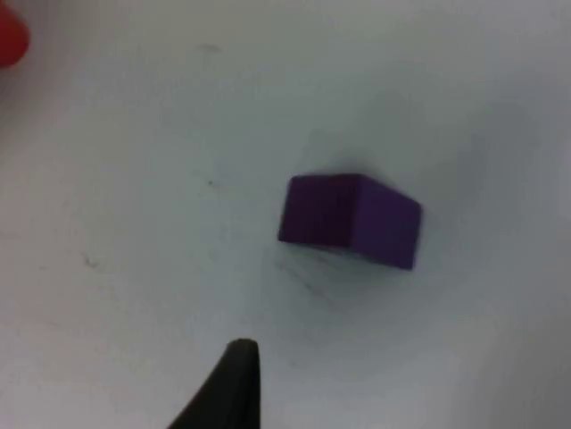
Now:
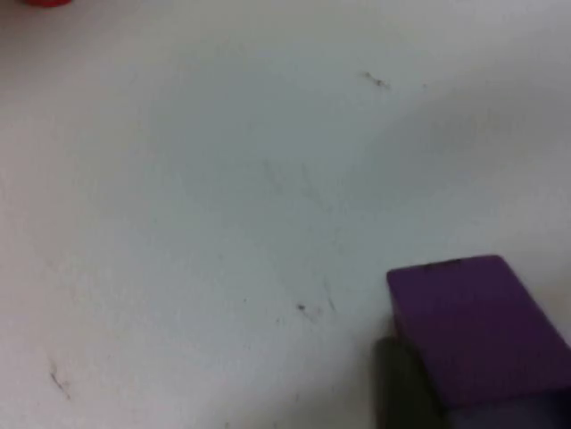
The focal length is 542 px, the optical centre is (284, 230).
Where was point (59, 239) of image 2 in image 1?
[65, 188]
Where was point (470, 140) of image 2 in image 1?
[284, 60]
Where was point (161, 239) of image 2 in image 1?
[124, 170]
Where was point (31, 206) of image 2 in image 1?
[42, 174]
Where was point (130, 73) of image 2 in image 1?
[73, 81]
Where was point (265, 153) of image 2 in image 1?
[168, 103]
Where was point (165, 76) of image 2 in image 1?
[95, 76]
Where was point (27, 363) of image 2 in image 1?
[71, 259]
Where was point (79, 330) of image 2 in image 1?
[95, 233]
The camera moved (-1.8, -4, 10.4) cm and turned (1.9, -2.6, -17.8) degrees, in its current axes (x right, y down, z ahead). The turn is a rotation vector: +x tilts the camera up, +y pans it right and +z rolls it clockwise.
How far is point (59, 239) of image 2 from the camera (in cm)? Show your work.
Same point in image 1: (65, 188)
Lens distortion: small
Without the rotation = (65, 188) rotated by (-1.9, 2.6, 17.8) degrees = (113, 146)
Parallax in y = 146 - 239 = -93 px
Pixels from centre = 146 - 230 = -84 px
Depth = (focal length × move down - pixels from centre × move ahead) / parallax = (542 × (-4) - (-84) × 10.4) / (-93) = (-2168 - (-873.6)) / (-93) = -1294.4 / (-93) = 13.9 cm
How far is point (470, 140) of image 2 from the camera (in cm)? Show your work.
Same point in image 1: (284, 60)
Lens distortion: small
Without the rotation = (284, 60) rotated by (-1.9, 2.6, 17.8) degrees = (357, 91)
Parallax in x = 357 - 470 = -113 px
Pixels from centre = 357 - 284 = 73 px
Depth = (focal length × move right - pixels from centre × move ahead) / parallax = (542 × (-1.8) - 73 × 10.4) / (-113) = (-975.6 - 759.2) / (-113) = -1734.8 / (-113) = 15.4 cm
